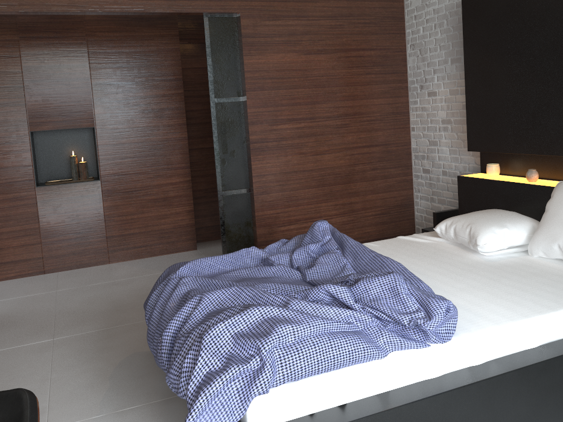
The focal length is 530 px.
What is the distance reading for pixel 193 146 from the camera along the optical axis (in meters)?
5.55

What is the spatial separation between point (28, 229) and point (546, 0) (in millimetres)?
4444

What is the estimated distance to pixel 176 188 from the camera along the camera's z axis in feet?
17.2

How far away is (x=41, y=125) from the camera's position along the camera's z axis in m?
4.72

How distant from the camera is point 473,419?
190 cm

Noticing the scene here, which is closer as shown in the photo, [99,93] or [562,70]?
[562,70]

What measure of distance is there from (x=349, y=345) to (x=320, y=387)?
0.54ft

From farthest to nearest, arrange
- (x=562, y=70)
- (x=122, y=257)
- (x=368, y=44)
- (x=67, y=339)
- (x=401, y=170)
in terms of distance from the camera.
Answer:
(x=122, y=257) > (x=401, y=170) > (x=368, y=44) > (x=67, y=339) > (x=562, y=70)

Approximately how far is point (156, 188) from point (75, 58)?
1.41 m

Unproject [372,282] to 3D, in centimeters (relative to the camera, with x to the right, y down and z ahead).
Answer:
(34, 27, 204)

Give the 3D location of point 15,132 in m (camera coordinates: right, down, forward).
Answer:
(-2.34, -0.69, 4.65)

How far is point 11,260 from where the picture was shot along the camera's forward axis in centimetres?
480

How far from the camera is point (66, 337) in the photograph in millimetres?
3430

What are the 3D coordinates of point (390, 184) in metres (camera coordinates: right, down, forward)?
(0.97, -0.23, 4.71)

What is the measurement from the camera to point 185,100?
544 centimetres

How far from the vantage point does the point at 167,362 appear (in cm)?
201

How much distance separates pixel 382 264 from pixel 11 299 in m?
3.19

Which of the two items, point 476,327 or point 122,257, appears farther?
point 122,257

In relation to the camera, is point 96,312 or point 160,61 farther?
point 160,61

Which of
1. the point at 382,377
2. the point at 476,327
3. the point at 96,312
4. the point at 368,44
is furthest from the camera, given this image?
the point at 368,44

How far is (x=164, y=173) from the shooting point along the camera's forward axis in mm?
5184

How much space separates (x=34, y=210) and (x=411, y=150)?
11.3ft

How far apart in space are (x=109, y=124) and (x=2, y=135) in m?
0.90
